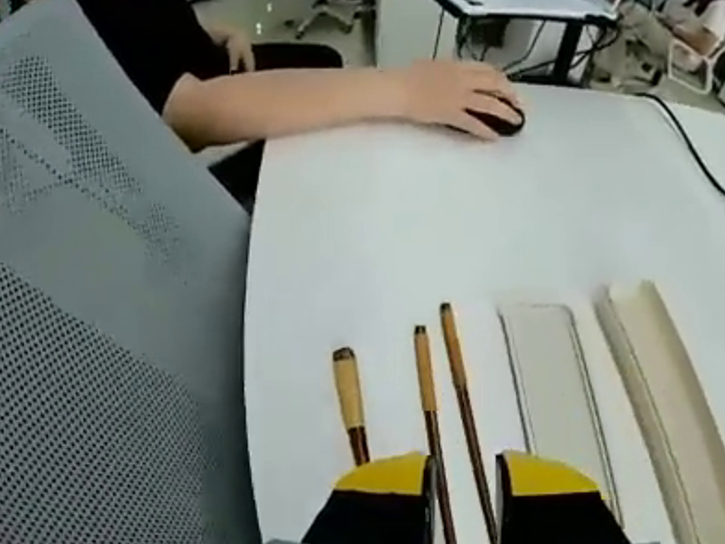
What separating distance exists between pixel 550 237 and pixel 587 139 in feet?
0.615

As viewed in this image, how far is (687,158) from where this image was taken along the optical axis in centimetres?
37.9

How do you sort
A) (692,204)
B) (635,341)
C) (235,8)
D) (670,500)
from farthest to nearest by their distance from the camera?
1. (235,8)
2. (692,204)
3. (635,341)
4. (670,500)

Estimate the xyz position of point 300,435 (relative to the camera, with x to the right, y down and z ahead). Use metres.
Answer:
(-0.044, 0.103, 0.234)

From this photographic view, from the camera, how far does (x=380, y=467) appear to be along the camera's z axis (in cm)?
9.4

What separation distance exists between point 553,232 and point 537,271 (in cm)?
5.0

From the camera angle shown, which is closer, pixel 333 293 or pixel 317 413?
pixel 317 413

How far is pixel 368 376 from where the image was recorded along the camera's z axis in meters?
0.253

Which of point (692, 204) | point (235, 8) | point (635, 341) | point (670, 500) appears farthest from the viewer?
point (235, 8)

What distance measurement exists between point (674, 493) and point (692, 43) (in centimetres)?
216.1

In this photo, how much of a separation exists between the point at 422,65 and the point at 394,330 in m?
0.289

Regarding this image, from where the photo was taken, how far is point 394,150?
1.267ft

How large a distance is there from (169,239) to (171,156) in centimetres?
6.8

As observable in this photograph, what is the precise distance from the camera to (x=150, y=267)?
247mm

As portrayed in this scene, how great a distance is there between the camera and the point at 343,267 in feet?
1.003

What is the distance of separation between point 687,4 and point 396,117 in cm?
212.8

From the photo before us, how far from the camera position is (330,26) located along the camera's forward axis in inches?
96.76

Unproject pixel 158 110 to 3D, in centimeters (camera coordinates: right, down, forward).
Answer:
(-24.3, -17.7, 37.5)

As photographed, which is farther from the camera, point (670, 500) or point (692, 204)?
point (692, 204)

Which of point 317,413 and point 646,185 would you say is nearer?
point 317,413

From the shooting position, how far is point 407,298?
0.935 feet

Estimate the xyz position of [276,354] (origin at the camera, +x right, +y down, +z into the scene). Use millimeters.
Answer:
(-62, 56, 268)

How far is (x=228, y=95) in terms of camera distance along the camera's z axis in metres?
0.380
